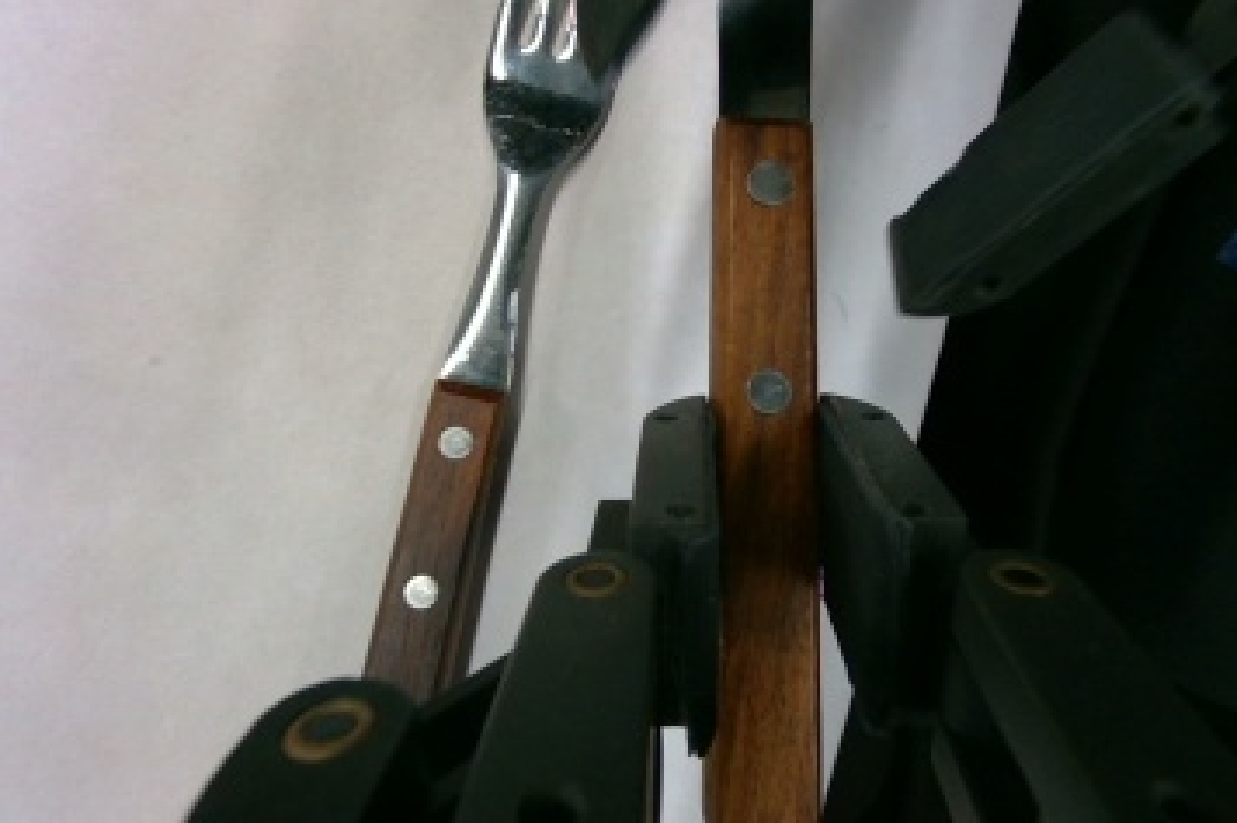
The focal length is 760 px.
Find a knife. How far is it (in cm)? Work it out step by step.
Location: (762, 303)
Edge pixels: (714, 406), (814, 406)
Size in the image = 814 − 714 = 100 px
Actual size ≈ 1.2 cm
Depth = focal length × actual size ÷ size in the image = 760 × 1.2 ÷ 100 = 9.1 cm
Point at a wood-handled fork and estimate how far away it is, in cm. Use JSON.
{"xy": [488, 338], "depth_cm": 14.2}
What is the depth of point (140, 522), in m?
0.135
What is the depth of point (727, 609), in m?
0.087
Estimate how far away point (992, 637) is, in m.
0.058
